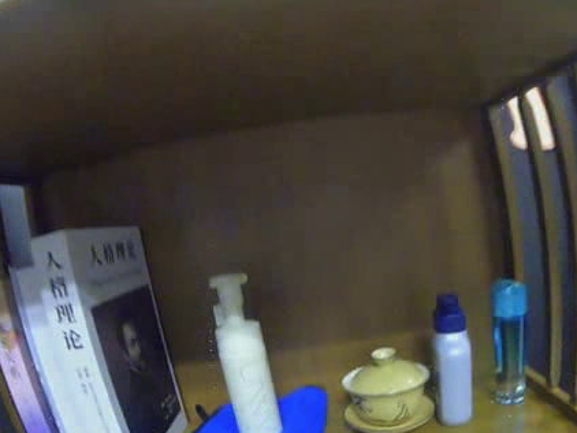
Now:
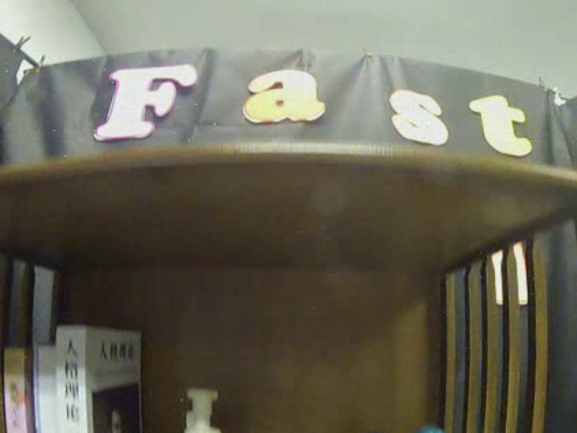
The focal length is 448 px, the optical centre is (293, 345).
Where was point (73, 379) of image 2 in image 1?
[63, 298]
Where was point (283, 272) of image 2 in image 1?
[292, 125]
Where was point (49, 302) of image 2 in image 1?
[25, 221]
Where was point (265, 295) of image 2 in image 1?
[277, 155]
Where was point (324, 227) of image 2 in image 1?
[343, 45]
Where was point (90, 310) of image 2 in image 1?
[74, 216]
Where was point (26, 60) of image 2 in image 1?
out of view
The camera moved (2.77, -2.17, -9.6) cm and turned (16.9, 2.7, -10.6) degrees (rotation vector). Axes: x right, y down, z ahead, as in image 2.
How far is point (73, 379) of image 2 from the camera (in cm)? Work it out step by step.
In image 1: (63, 298)
Lens distortion: too large to triangulate
Depth by eye ≈ 39.9 cm
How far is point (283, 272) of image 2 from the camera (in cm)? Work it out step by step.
In image 1: (292, 125)
Lens distortion: too large to triangulate
Depth by eye ≈ 58.0 cm
